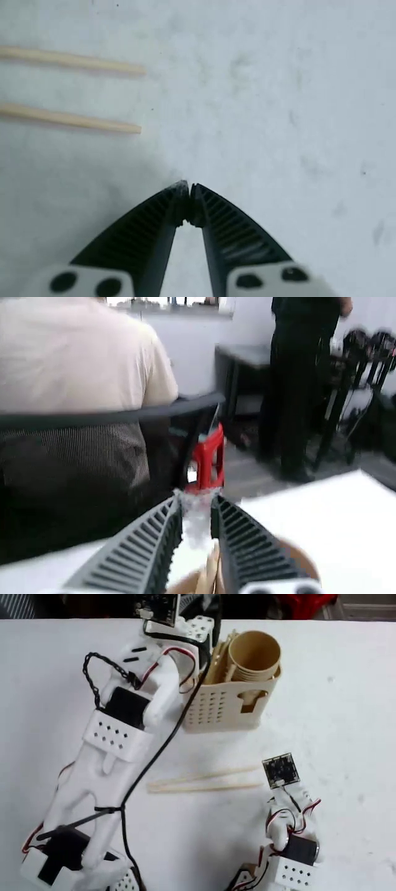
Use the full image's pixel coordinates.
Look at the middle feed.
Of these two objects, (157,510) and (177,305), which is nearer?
(157,510)

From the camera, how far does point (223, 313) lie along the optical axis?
7.223 feet

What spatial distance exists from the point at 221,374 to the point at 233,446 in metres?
0.656

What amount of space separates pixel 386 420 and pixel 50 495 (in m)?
1.578

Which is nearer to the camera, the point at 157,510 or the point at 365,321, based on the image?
the point at 157,510

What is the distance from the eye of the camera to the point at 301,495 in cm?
58.4

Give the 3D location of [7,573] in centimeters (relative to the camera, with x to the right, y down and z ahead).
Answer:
(-26.4, 17.8, 39.8)

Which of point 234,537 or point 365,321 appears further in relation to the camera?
point 365,321

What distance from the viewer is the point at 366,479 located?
0.646m

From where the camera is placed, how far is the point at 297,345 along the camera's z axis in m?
1.498

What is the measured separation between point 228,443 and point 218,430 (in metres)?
0.774

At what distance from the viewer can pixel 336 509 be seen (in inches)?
21.73

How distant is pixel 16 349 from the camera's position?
481 millimetres

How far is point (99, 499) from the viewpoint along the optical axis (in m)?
0.621

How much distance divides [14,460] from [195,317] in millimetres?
1920

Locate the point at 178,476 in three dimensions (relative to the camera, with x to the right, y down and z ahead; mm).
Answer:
(-50, 81, 745)

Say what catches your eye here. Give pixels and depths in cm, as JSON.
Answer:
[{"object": "dark desk", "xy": [246, 357], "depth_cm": 199.4}]

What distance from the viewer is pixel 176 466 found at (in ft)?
2.394
